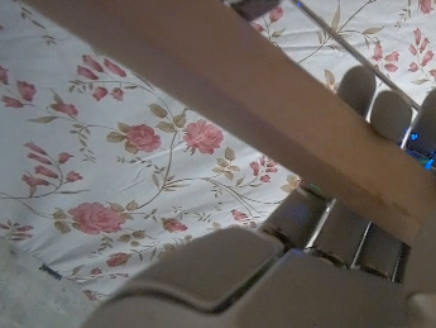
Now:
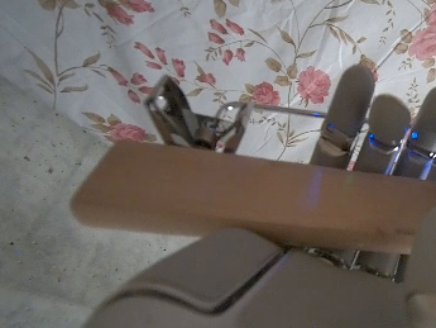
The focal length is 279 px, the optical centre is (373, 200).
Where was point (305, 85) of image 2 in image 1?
[193, 135]
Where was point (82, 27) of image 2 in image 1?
out of view
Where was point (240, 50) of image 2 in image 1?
[118, 90]
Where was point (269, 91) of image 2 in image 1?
[149, 134]
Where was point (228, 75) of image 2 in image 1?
[96, 110]
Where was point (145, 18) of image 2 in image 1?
out of view
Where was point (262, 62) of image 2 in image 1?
[144, 106]
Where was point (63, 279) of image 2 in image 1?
out of view
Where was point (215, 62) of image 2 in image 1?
[81, 95]
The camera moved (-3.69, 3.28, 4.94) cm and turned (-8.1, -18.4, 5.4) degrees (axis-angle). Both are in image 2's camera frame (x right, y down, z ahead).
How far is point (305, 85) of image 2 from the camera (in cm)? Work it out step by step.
Same point in image 1: (193, 135)
Lens distortion: small, but non-square pixels can throw off triangulation
Depth by eye ≈ 49.2 cm
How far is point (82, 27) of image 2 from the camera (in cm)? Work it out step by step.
Same point in image 1: out of view, so can't triangulate
Depth by eye ≈ 38.3 cm
